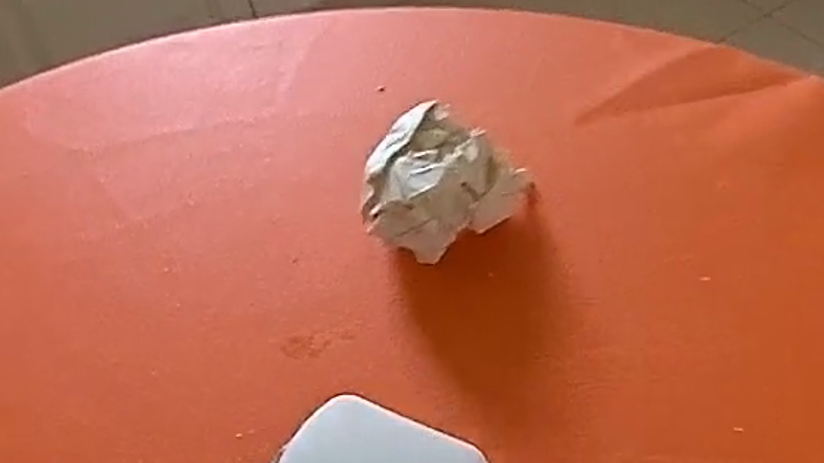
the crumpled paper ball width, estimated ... 31 millimeters
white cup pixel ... no white cup in view
